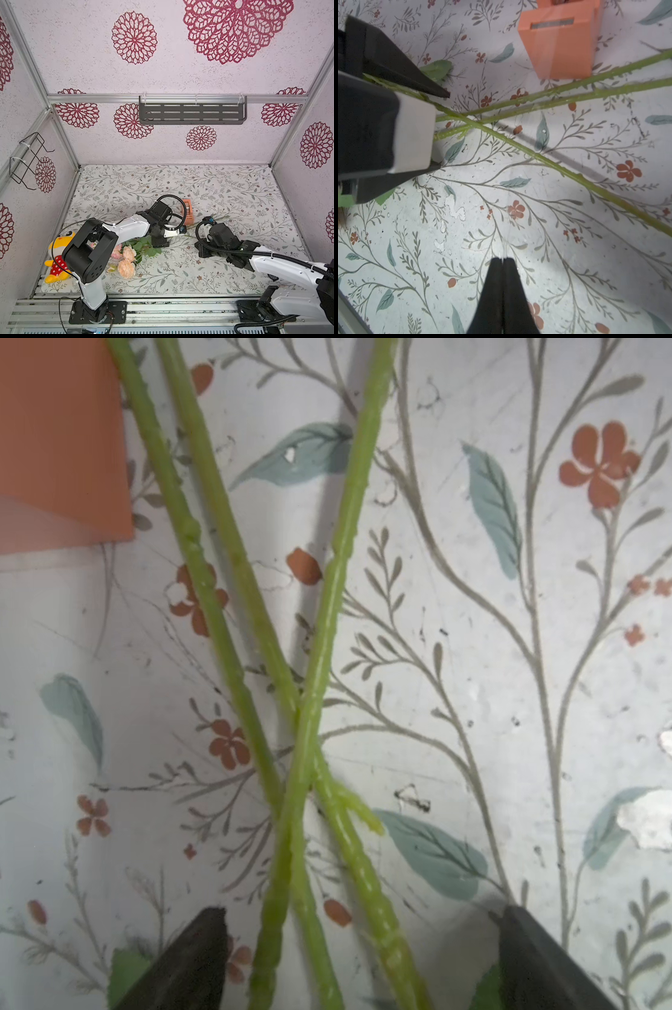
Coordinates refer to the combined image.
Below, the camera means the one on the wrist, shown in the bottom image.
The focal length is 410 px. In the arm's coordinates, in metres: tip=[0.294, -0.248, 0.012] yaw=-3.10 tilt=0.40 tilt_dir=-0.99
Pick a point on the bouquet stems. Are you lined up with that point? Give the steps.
Bouquet stems: at (309, 740)
Going straight down, the gripper lands at: (377, 916)
Offset right in the picture ≈ -0.017 m
Offset up in the picture ≈ 0.040 m
Picture right, in the arm's axes = (cos(yaw), sin(yaw)) = (cos(-3.10), sin(-3.10)) = (-0.999, -0.042)
Picture up, in the arm's axes = (-sin(yaw), cos(yaw)) = (0.042, -0.999)
Move = offset right · picture right + offset up · picture up = -0.017 · (-0.999, -0.042) + 0.040 · (0.042, -0.999) = (0.019, -0.039) m
Goal = tip + move = (0.294, -0.248) + (0.019, -0.039) = (0.313, -0.287) m
Length of the move = √(0.019² + (-0.039)²) = 0.043 m
Lined up (within 0.02 m)? 0.043 ≥ 0.02, so no
